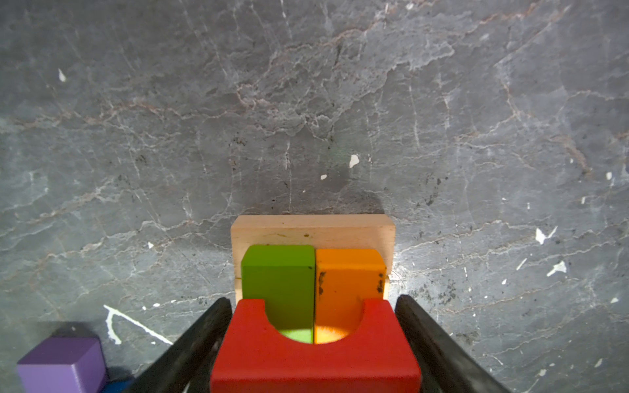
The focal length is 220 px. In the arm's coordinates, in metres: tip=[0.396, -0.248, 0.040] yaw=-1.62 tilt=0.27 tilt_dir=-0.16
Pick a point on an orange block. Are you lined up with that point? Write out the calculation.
Orange block: at (351, 275)
Going straight down, the gripper lands at: (312, 313)
Offset right in the picture ≈ 0.015 m
Offset up in the picture ≈ 0.018 m
Picture right, in the arm's axes = (cos(yaw), sin(yaw)) = (cos(-1.62), sin(-1.62)) = (-0.049, -0.999)
Picture up, in the arm's axes = (-sin(yaw), cos(yaw)) = (0.999, -0.049)
Move = offset right · picture right + offset up · picture up = 0.015 · (-0.049, -0.999) + 0.018 · (0.999, -0.049) = (0.017, -0.016) m
New position = tip + move = (0.396, -0.248) + (0.017, -0.016) = (0.413, -0.264) m
Distance to move = √(0.017² + (-0.016)²) = 0.023 m
Lined up (within 0.02 m)? 0.023 ≥ 0.02, so no
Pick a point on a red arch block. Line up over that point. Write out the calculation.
Red arch block: at (314, 357)
Going straight down, the gripper lands at: (312, 313)
Offset right in the picture ≈ 0.000 m
Offset up in the picture ≈ 0.008 m (as if seen from straight overhead; perspective puts the point's pixel below the landing spot)
Picture right, in the arm's axes = (cos(yaw), sin(yaw)) = (cos(-1.62), sin(-1.62)) = (-0.049, -0.999)
Picture up, in the arm's axes = (-sin(yaw), cos(yaw)) = (0.999, -0.049)
Move = offset right · picture right + offset up · picture up = 0.000 · (-0.049, -0.999) + 0.008 · (0.999, -0.049) = (0.008, 0.000) m
New position = tip + move = (0.396, -0.248) + (0.008, 0.000) = (0.404, -0.248) m
Distance to move = √(0.008² + 0.000²) = 0.008 m
Lined up already (within 0.02 m)? 0.008 < 0.02, so yes
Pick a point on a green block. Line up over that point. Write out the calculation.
Green block: at (277, 275)
Going straight down, the gripper lands at: (312, 313)
Offset right in the picture ≈ -0.014 m
Offset up in the picture ≈ 0.018 m
Picture right, in the arm's axes = (cos(yaw), sin(yaw)) = (cos(-1.62), sin(-1.62)) = (-0.049, -0.999)
Picture up, in the arm's axes = (-sin(yaw), cos(yaw)) = (0.999, -0.049)
Move = offset right · picture right + offset up · picture up = -0.014 · (-0.049, -0.999) + 0.018 · (0.999, -0.049) = (0.019, 0.013) m
New position = tip + move = (0.396, -0.248) + (0.019, 0.013) = (0.415, -0.235) m
Distance to move = √(0.019² + 0.013²) = 0.023 m
Lined up already (within 0.02 m)? 0.023 ≥ 0.02, so no
